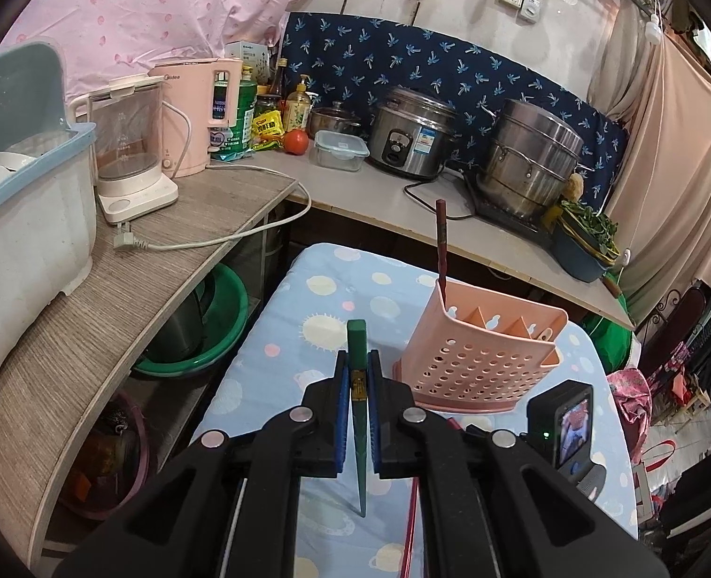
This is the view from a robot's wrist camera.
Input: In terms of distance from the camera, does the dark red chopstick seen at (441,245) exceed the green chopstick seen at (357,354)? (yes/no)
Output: Yes.
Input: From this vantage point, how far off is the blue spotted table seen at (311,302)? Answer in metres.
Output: Roughly 0.418 metres.
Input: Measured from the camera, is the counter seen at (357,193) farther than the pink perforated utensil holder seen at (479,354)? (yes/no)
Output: Yes.
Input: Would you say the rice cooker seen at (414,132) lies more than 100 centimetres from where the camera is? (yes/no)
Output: No.
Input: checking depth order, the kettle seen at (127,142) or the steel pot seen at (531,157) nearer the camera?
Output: The kettle.
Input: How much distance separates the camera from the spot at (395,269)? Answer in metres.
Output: Roughly 0.530 metres.
